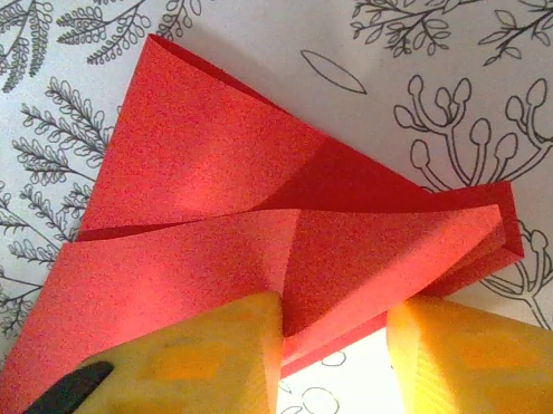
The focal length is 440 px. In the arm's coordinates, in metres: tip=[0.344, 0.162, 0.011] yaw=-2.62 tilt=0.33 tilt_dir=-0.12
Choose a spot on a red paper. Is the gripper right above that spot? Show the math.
Red paper: at (226, 201)
Where the gripper would land: (340, 311)
Error right in the picture ~ -0.024 m
Error up in the picture ~ 0.024 m
Picture right, in the arm's axes = (cos(yaw), sin(yaw)) = (cos(-2.62), sin(-2.62)) = (-0.867, -0.498)
Picture up, in the arm's axes = (-sin(yaw), cos(yaw)) = (0.498, -0.867)
Move = error right * picture right + error up * picture up = -0.024 * (-0.867, -0.498) + 0.024 * (0.498, -0.867) = (0.033, -0.009) m
Target = tip + move = (0.344, 0.162) + (0.033, -0.009) = (0.377, 0.153) m
Length of the move = sqrt(0.033**2 + (-0.009)**2) = 0.034 m
Lined up (within 0.02 m)? 0.034 >= 0.02, so no
